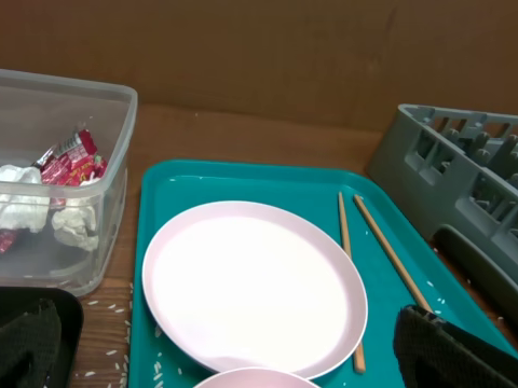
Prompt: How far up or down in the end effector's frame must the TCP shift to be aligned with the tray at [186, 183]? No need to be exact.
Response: down 0.10 meters

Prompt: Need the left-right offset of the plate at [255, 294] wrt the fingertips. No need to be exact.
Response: right 0.02 meters

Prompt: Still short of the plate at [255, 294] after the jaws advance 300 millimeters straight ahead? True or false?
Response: false

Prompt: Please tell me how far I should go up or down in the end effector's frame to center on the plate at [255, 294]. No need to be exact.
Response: down 0.13 meters

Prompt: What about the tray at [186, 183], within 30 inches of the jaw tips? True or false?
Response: true

